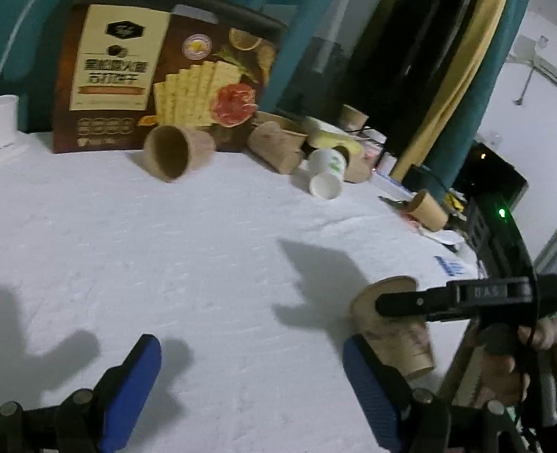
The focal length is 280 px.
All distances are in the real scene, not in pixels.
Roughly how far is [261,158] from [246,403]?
0.45m

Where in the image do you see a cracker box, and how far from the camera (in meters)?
(157, 73), 0.328 meters

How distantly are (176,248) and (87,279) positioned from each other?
9.1cm

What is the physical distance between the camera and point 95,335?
151mm

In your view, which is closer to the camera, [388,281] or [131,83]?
[388,281]

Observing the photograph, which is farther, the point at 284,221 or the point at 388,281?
the point at 284,221

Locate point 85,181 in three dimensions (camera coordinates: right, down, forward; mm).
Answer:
(-226, -61, 277)

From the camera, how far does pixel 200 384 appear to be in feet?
0.52

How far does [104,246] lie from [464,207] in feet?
5.39

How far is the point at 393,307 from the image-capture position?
20.8 cm

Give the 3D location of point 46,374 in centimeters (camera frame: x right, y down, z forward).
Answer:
(-14.2, 8.6, 11.1)

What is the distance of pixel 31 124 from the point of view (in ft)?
1.05

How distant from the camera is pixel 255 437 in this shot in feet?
0.47

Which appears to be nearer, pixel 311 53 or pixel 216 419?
pixel 216 419

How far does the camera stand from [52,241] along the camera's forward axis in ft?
0.63

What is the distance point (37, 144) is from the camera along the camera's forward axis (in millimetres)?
298

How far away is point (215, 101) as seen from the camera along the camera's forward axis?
0.41m

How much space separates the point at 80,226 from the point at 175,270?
0.11m

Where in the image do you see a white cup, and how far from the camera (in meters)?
(325, 174), 0.453 meters
